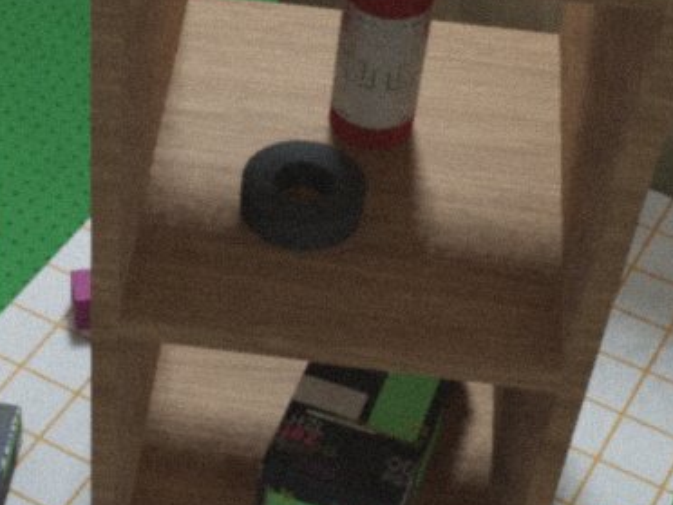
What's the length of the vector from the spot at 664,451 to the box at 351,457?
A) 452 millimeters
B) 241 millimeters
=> B)
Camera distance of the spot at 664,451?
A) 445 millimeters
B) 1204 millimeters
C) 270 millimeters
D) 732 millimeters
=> B)
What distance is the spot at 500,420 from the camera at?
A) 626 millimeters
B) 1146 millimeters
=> B)
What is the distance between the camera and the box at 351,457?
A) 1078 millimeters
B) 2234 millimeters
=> A)
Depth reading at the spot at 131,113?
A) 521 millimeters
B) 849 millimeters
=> B)
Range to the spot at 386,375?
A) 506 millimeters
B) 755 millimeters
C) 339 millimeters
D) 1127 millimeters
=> D)
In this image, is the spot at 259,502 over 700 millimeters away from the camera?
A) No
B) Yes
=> B)
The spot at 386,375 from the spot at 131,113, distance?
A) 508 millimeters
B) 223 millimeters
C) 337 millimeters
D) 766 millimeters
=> C)
